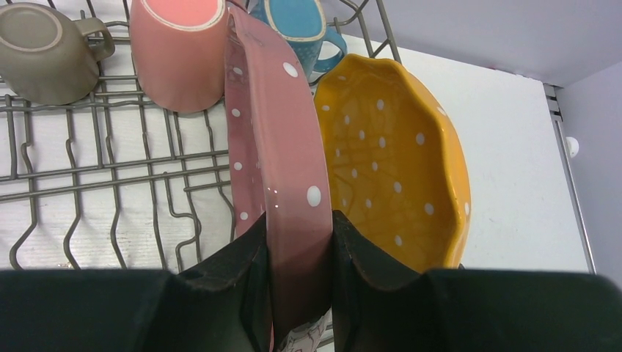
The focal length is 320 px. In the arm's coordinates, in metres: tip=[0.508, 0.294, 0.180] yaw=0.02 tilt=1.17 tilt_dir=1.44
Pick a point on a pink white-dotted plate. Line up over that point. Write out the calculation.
Pink white-dotted plate: at (279, 177)
Where the gripper would land: (245, 240)
Error right in the image ≈ -0.023 m (measured parallel to the ground, though from here the point appears right of the landing spot)
Error up in the image ≈ 0.004 m
Image right, in the arm's axes = (cos(yaw), sin(yaw)) = (cos(0.02), sin(0.02)) = (1.000, 0.020)
Image up, in the arm's axes = (-sin(yaw), cos(yaw)) = (-0.020, 1.000)
Move = error right × image right + error up × image up = -0.023 × (1.000, 0.020) + 0.004 × (-0.020, 1.000) = (-0.023, 0.004) m
Goal = tip + move = (0.508, 0.294) + (-0.023, 0.004) = (0.485, 0.298) m
Distance to move = √((-0.023)² + 0.004²) = 0.023 m
Lined up before the move (within 0.02 m)? 0.023 ≥ 0.02, so no
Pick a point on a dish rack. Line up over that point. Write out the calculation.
Dish rack: at (115, 192)
Where the gripper would land: (245, 240)
Error right in the image ≈ -0.114 m
Error up in the image ≈ 0.037 m
Image right, in the arm's axes = (cos(yaw), sin(yaw)) = (cos(0.02), sin(0.02)) = (1.000, 0.020)
Image up, in the arm's axes = (-sin(yaw), cos(yaw)) = (-0.020, 1.000)
Move = error right × image right + error up × image up = -0.114 × (1.000, 0.020) + 0.037 × (-0.020, 1.000) = (-0.115, 0.035) m
Goal = tip + move = (0.508, 0.294) + (-0.115, 0.035) = (0.393, 0.329) m
Distance to move = √((-0.115)² + 0.035²) = 0.120 m
Lined up before the move (within 0.02 m)? 0.120 ≥ 0.02, so no
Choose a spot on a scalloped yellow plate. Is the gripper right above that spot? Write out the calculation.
Scalloped yellow plate: at (398, 176)
Where the gripper would land: (245, 240)
Error right in the image ≈ 0.083 m
Error up in the image ≈ 0.036 m
Image right, in the arm's axes = (cos(yaw), sin(yaw)) = (cos(0.02), sin(0.02)) = (1.000, 0.020)
Image up, in the arm's axes = (-sin(yaw), cos(yaw)) = (-0.020, 1.000)
Move = error right × image right + error up × image up = 0.083 × (1.000, 0.020) + 0.036 × (-0.020, 1.000) = (0.082, 0.038) m
Goal = tip + move = (0.508, 0.294) + (0.082, 0.038) = (0.590, 0.332) m
Distance to move = √(0.082² + 0.038²) = 0.090 m
Lined up (within 0.02 m)? 0.090 ≥ 0.02, so no
